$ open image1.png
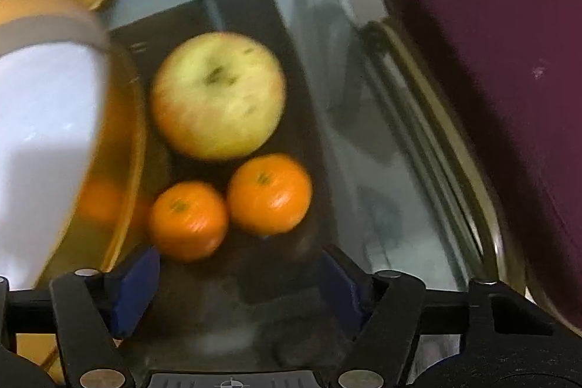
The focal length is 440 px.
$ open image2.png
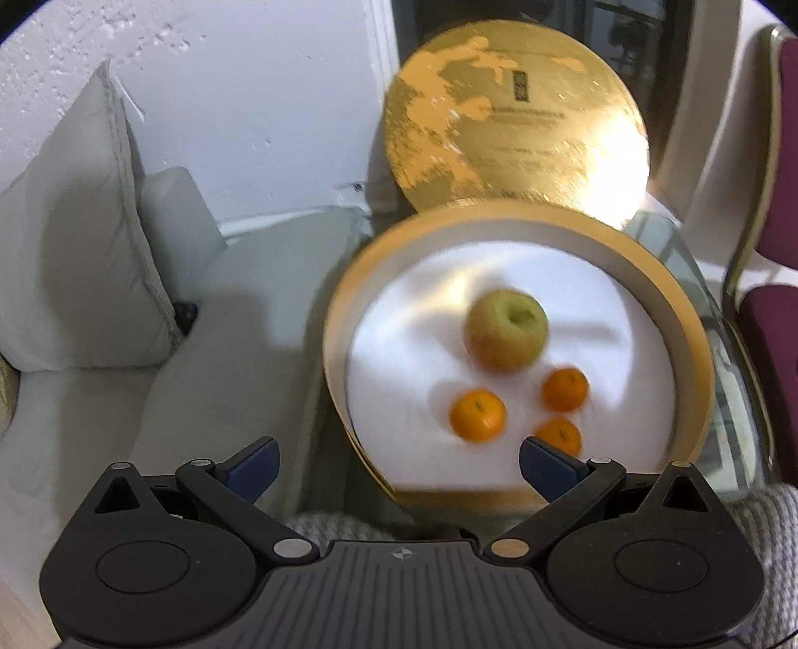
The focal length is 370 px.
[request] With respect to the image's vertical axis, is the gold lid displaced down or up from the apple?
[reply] Up
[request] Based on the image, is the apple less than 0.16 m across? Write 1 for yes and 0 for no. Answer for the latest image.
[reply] 1
